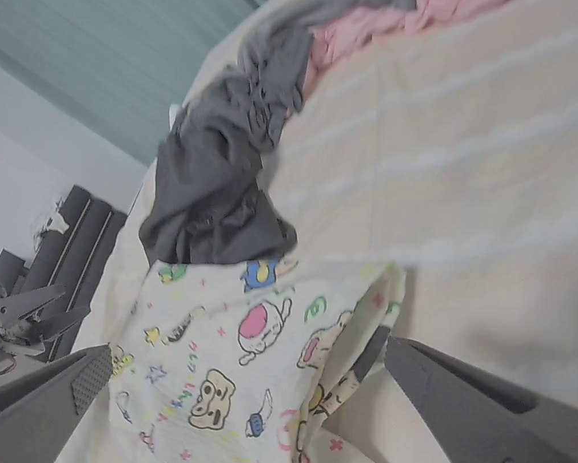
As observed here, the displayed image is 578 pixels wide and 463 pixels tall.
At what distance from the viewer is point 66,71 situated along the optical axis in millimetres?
1393

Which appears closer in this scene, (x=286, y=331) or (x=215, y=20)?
(x=286, y=331)

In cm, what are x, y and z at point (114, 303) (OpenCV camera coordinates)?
(-33.4, 14.8, 50.8)

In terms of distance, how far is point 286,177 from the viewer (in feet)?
1.095

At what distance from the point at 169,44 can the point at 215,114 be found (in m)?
1.377

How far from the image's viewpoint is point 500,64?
0.203 m

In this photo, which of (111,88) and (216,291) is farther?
(111,88)

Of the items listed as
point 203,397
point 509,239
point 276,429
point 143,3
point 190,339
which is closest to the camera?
point 276,429

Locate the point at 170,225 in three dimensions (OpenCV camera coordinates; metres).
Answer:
(-0.135, -0.005, 0.320)

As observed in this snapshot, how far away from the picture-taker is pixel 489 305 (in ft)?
0.506

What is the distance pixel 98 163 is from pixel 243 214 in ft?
6.953

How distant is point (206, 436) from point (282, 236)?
173mm

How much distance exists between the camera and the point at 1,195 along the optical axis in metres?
1.400

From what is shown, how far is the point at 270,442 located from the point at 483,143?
23.3 centimetres

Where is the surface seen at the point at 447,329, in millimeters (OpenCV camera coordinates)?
(94, 58, 164)

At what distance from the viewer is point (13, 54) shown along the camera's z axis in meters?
1.229

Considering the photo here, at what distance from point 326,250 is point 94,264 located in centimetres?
205.4

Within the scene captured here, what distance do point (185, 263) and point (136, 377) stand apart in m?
0.134

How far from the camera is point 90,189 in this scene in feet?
5.965

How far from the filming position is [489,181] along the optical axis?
18.1 cm

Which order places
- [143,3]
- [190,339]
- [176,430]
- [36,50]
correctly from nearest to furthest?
[176,430], [190,339], [143,3], [36,50]

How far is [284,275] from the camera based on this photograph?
0.226 meters
